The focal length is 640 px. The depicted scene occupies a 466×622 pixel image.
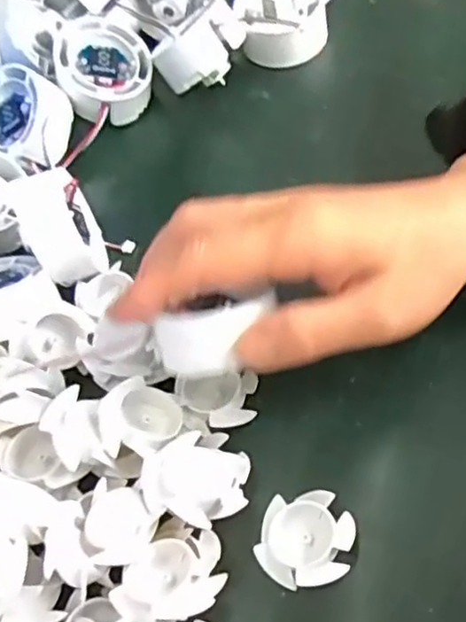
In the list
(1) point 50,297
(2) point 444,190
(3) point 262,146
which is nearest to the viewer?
(2) point 444,190

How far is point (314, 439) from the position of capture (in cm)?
28.6

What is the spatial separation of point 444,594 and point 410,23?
35.0 centimetres

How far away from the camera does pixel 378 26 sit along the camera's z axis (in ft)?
1.430

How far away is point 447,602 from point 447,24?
0.351 meters

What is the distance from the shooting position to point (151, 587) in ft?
0.824

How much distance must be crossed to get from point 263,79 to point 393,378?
22.9 centimetres

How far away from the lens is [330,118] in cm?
40.4

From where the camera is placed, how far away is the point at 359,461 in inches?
10.72

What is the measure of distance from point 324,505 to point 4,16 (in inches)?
13.78

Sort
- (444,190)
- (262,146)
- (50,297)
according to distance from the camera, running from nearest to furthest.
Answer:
(444,190), (50,297), (262,146)

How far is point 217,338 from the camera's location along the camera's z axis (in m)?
0.259

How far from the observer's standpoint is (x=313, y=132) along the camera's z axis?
1.311ft

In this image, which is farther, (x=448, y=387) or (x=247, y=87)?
(x=247, y=87)

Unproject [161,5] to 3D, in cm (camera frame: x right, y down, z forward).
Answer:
(-3.8, -17.8, 44.5)

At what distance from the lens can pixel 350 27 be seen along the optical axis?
43.9 centimetres

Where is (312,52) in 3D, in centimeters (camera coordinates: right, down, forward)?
(5.3, -15.5, 43.5)

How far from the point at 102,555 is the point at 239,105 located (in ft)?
0.940

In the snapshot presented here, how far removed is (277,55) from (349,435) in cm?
26.0

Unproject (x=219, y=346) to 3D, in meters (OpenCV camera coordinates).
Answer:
(-0.004, 0.015, 0.259)

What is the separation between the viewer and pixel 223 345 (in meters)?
0.258
